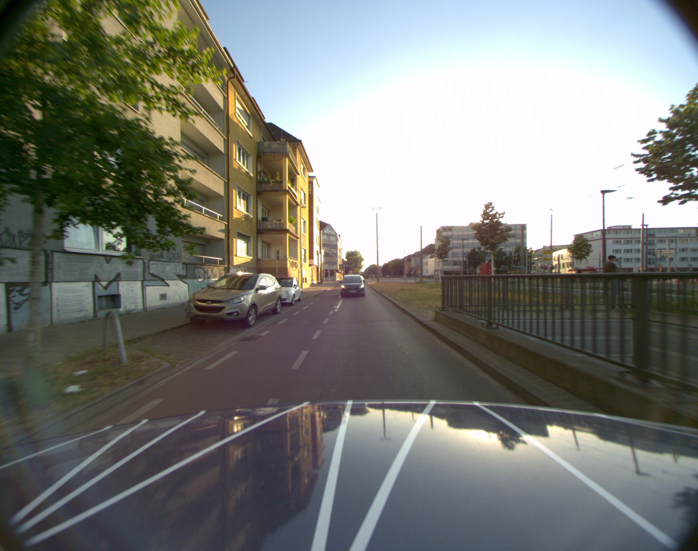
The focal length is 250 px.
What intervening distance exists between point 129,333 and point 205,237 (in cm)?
876

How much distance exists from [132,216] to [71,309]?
5640 mm

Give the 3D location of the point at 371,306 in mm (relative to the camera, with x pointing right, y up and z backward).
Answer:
(1102, -1498, -12892)

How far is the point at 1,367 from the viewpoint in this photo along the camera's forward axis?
4.21 meters

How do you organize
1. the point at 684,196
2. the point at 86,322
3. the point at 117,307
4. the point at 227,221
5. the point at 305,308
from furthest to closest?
1. the point at 227,221
2. the point at 305,308
3. the point at 117,307
4. the point at 86,322
5. the point at 684,196

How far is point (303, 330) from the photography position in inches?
304

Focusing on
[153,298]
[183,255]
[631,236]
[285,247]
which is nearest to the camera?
[183,255]

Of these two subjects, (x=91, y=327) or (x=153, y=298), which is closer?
(x=91, y=327)

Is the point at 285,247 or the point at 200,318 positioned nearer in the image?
the point at 200,318

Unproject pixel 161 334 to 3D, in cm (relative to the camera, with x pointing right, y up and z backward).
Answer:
(-504, -151, -653)

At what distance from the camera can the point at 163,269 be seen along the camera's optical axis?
34.7 ft

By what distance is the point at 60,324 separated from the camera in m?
6.90

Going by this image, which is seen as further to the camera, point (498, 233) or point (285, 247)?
point (285, 247)

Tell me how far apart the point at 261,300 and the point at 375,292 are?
15.7 m

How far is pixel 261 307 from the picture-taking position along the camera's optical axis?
8289 millimetres

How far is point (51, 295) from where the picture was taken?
6726mm

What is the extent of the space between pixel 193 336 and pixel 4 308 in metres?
4.10

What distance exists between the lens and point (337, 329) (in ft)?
25.0

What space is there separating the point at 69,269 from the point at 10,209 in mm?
6401

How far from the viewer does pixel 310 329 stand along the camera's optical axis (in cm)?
774

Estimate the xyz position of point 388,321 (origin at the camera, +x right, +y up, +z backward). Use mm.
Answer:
(1389, -1558, -8914)

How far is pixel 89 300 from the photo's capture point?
7.67 meters

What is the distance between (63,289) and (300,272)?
18517 mm
